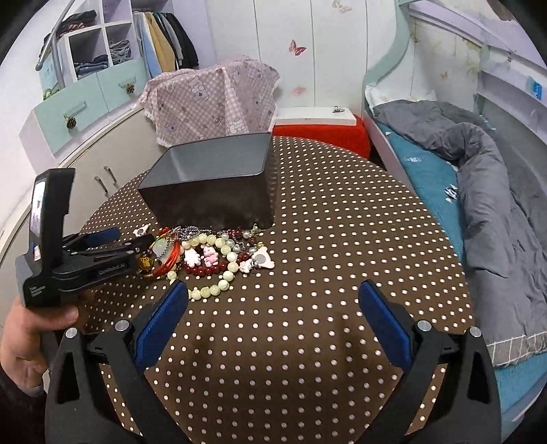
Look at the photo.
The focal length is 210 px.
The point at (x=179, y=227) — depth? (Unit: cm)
About 22.7cm.
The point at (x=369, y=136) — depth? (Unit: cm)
About 128.9cm.
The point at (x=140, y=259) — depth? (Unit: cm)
About 18.9cm.
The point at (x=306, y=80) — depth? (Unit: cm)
About 130.8cm.
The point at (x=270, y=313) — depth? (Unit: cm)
About 16.0cm.
